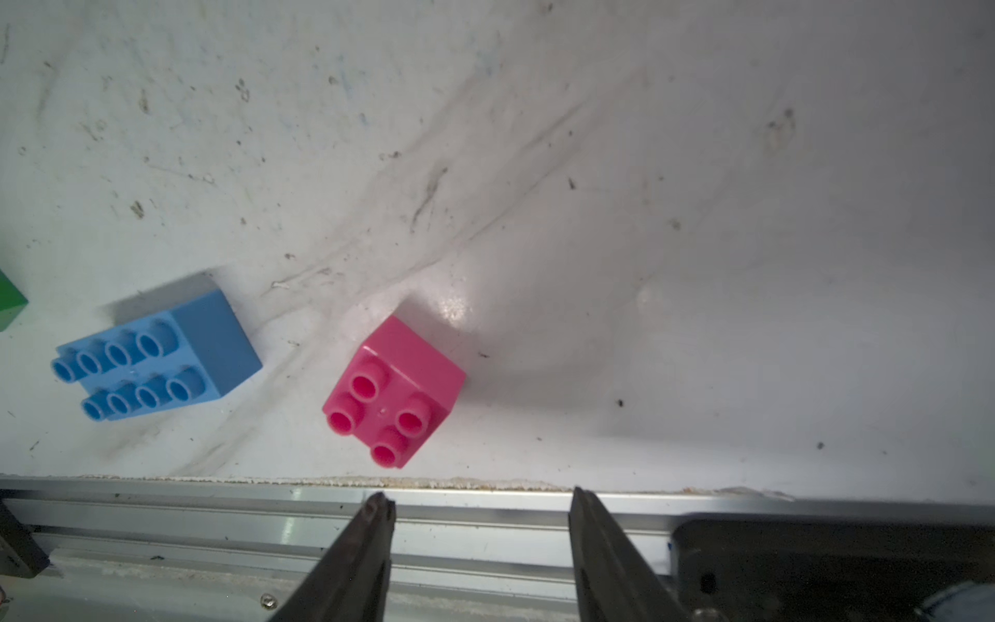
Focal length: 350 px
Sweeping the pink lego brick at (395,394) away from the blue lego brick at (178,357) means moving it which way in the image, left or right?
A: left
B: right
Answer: B
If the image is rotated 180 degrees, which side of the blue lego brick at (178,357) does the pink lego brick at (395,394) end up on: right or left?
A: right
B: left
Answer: B
